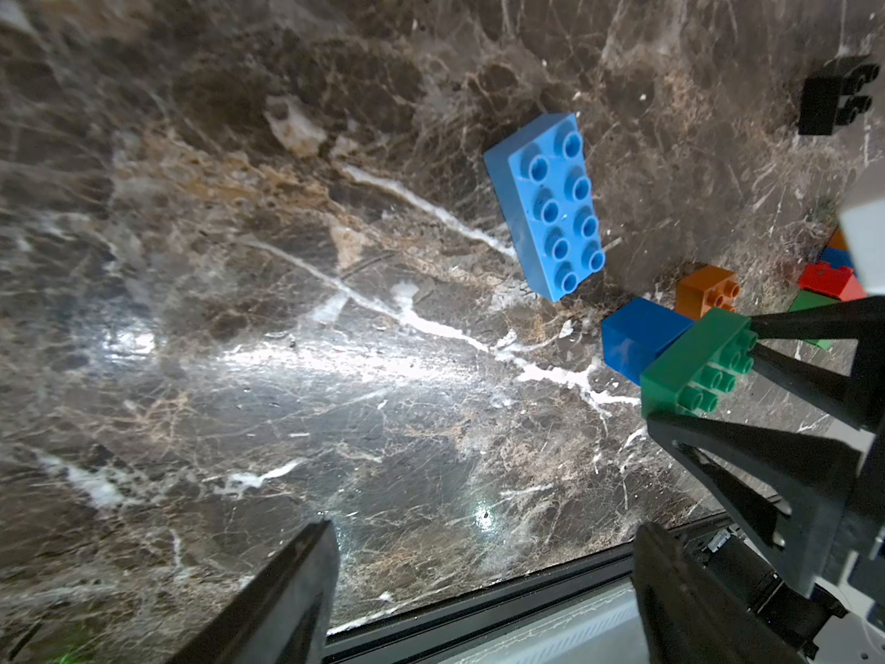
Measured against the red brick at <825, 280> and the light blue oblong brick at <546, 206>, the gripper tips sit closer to the light blue oblong brick.
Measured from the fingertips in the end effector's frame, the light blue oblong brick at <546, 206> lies 3 centimeters to the right, 6 centimeters up and 9 centimeters forward.
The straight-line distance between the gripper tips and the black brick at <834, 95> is 30 centimeters.
